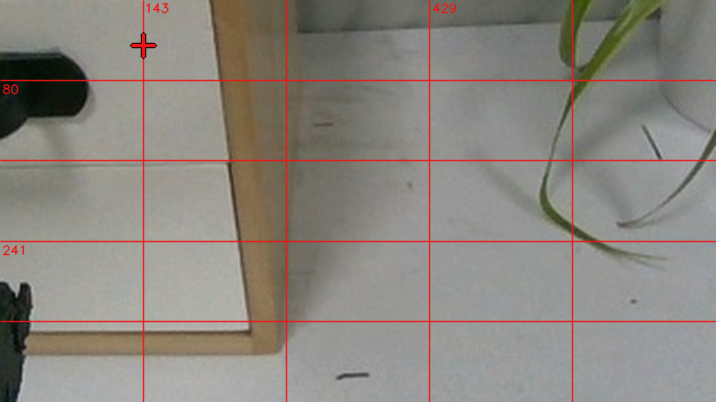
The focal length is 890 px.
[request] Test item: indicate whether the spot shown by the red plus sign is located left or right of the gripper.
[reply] Left
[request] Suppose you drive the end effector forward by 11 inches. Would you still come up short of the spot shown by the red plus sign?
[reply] No
